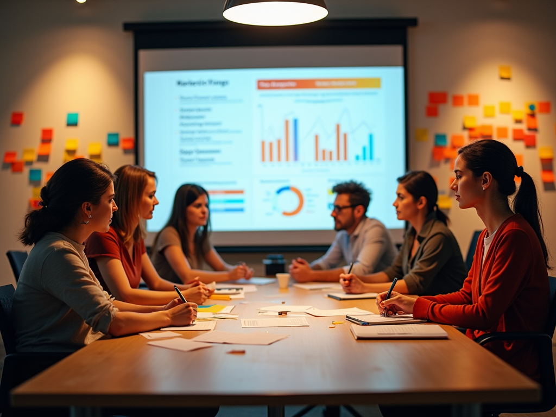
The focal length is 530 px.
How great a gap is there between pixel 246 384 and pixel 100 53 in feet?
12.6

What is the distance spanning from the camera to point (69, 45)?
4.35 meters

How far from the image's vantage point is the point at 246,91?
4320 mm

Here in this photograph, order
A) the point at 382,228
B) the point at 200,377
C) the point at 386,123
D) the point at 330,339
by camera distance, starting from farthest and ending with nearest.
the point at 386,123 → the point at 382,228 → the point at 330,339 → the point at 200,377

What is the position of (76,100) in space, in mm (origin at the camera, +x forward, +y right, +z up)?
(4352, -1651, 889)

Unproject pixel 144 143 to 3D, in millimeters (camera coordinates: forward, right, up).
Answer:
(4309, -1087, 527)

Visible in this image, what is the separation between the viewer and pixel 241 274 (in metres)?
3.22

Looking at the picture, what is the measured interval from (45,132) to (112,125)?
0.55 metres

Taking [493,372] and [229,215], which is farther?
[229,215]

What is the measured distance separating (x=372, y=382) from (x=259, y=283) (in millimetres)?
2026

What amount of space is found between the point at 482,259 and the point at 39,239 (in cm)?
159

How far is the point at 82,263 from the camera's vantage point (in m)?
1.69

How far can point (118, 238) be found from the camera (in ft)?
7.88

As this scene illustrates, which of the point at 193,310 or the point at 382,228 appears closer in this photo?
the point at 193,310

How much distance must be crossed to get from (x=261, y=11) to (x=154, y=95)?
6.59 ft

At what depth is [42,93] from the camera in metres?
4.36

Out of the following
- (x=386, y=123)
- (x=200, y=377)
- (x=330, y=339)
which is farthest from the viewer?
(x=386, y=123)

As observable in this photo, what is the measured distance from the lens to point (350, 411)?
2.94 metres

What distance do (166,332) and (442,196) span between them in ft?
10.1

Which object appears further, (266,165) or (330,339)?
(266,165)

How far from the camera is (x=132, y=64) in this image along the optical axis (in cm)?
436

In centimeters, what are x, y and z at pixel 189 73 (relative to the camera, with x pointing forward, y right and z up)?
(432, -72, 110)

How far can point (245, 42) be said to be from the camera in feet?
14.1
